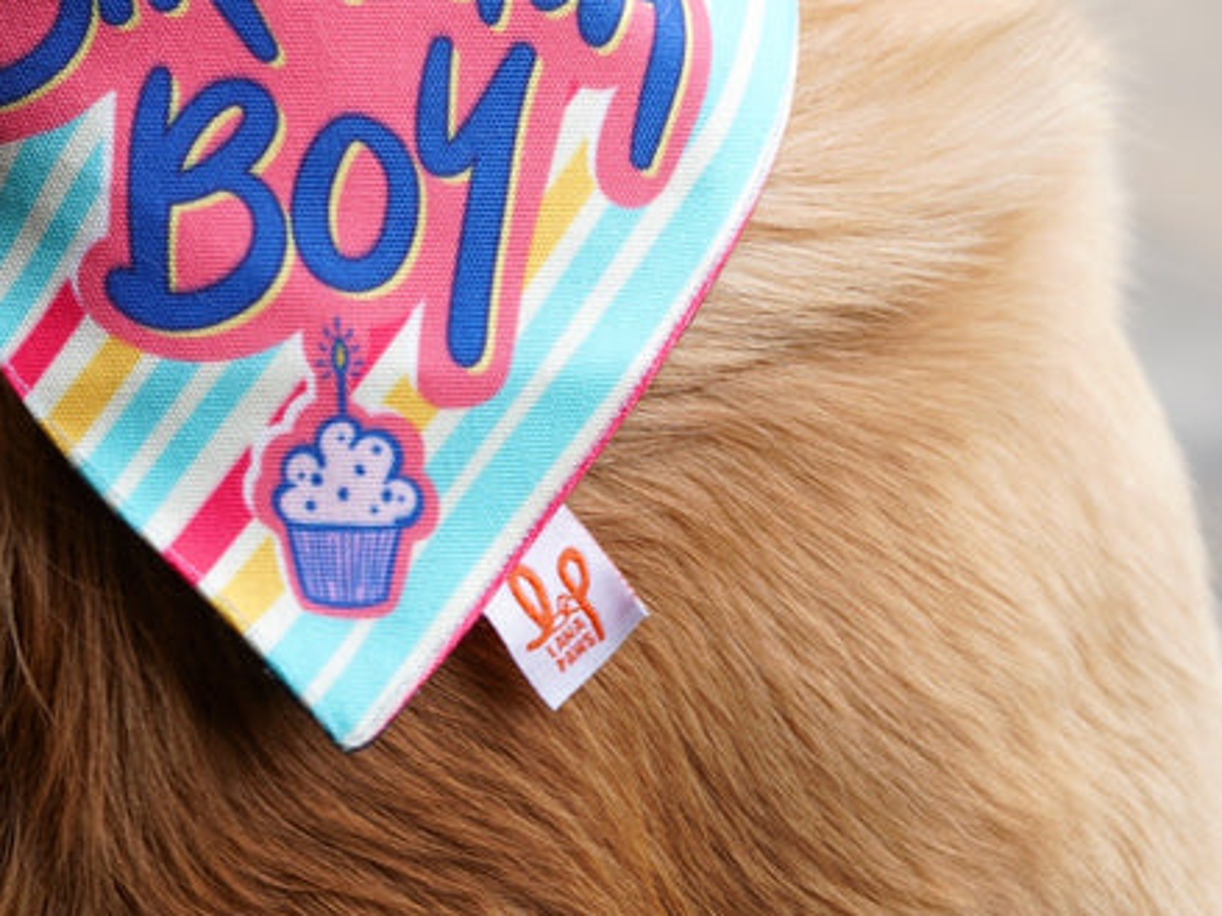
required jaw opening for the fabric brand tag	2.6 cm
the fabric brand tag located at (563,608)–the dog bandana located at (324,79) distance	9.9 cm
